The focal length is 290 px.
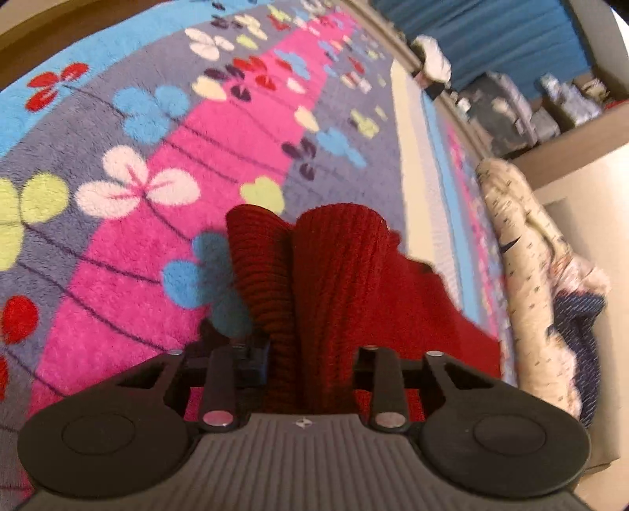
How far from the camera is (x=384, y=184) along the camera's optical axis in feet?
1.393

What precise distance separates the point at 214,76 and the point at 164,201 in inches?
6.90

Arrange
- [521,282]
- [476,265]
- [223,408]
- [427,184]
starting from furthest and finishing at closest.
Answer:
[521,282]
[476,265]
[427,184]
[223,408]

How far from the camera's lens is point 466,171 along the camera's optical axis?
44.80 inches

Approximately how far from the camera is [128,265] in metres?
0.149

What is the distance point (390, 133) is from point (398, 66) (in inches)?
31.81

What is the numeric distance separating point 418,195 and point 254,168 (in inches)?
14.68

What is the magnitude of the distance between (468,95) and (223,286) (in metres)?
2.634

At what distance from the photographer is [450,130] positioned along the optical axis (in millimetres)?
1293

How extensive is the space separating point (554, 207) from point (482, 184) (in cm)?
99.3

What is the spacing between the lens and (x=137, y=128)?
0.177m

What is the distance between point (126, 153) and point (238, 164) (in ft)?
0.320

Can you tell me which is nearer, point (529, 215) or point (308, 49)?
point (308, 49)

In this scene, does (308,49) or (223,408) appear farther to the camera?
(308,49)

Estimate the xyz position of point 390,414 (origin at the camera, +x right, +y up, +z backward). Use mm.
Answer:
(20, -36, -61)

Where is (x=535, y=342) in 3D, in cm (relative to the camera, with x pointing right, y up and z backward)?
(77.0, -27.1, -73.4)

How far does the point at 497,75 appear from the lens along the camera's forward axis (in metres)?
1.670

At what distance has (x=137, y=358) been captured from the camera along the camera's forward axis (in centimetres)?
13.5

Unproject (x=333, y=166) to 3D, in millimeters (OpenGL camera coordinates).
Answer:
(33, 118, -345)

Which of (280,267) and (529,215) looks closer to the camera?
(280,267)

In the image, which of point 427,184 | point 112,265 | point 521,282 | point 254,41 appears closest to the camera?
point 112,265

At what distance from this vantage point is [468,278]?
579 millimetres

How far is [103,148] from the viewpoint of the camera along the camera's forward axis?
0.508 feet
